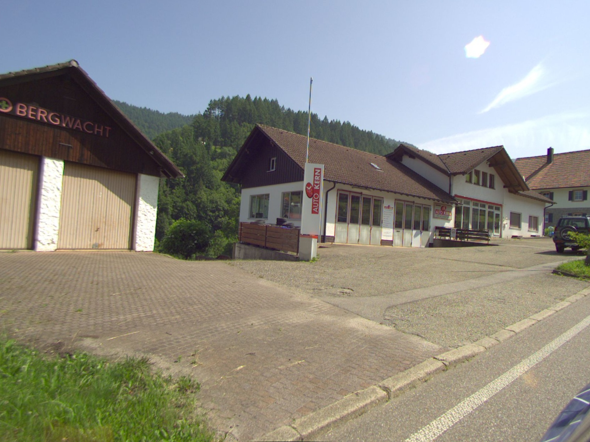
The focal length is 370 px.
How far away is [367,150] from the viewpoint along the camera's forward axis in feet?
102

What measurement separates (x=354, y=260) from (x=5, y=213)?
438 inches

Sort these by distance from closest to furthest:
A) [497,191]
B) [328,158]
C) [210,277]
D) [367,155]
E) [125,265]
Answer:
[210,277]
[125,265]
[328,158]
[367,155]
[497,191]

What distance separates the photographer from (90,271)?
8.14 metres

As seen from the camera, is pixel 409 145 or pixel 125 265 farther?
pixel 409 145

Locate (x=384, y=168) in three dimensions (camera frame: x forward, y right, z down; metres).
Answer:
(27.84, 6.80, -3.82)

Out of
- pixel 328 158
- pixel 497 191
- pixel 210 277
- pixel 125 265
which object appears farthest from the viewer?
pixel 497 191

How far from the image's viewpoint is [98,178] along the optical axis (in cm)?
1287

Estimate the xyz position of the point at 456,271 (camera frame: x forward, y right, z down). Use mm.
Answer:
(10984, 4826, 1450)

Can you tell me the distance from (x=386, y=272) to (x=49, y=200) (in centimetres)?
1059

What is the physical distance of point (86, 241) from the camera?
12.6m

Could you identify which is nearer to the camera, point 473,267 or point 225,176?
point 473,267

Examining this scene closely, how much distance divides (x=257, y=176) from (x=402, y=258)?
15.6 m

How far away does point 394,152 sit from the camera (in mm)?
32177

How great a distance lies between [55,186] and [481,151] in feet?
97.9

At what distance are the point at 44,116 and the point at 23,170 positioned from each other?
170 centimetres

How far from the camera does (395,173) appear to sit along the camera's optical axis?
2801 cm

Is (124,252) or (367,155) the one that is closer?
(124,252)

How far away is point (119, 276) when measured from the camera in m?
7.78

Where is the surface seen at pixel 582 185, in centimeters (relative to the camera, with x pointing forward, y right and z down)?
(4710, 3666, -443)

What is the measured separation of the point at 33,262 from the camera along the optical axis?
29.5 ft

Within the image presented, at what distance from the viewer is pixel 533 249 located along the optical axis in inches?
771

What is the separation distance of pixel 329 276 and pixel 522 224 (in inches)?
1310
